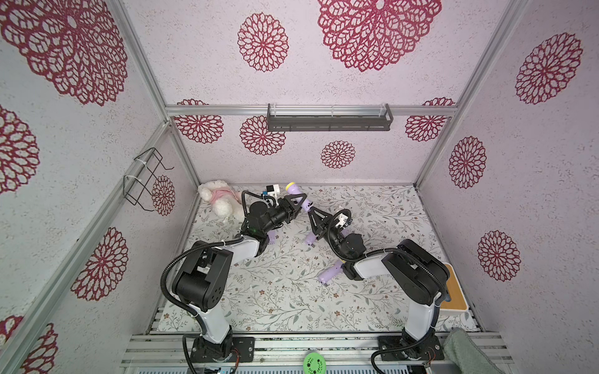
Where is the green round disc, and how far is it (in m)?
(314, 362), 0.692 m
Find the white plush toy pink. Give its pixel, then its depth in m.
(227, 202), 0.933 m
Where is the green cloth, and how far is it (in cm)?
(469, 359), 71.3 cm
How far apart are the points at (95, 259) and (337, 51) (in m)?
0.984
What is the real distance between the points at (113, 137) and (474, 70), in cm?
123.5
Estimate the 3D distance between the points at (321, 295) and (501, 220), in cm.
67.0
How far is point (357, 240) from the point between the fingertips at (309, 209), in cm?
20.8
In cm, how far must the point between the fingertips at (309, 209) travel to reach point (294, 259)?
25.7
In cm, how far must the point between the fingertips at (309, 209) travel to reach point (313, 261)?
25.9
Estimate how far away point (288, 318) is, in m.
0.819
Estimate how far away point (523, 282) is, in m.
0.706
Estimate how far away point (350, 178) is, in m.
1.259
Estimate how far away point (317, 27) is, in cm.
74.5
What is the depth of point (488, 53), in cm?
78.3
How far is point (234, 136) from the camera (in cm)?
105.6
